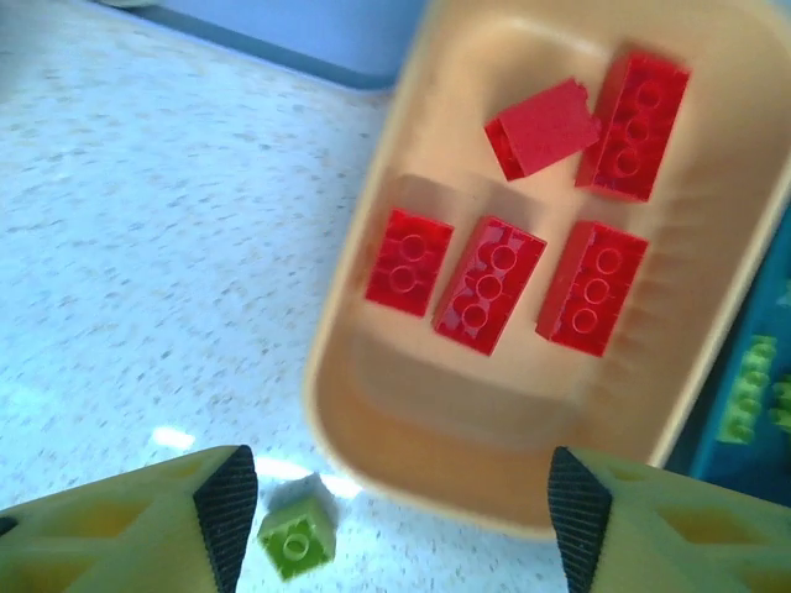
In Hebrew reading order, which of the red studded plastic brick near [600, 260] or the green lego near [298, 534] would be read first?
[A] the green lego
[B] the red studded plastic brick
B
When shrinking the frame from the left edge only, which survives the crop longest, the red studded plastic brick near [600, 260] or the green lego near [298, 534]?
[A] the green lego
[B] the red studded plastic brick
B
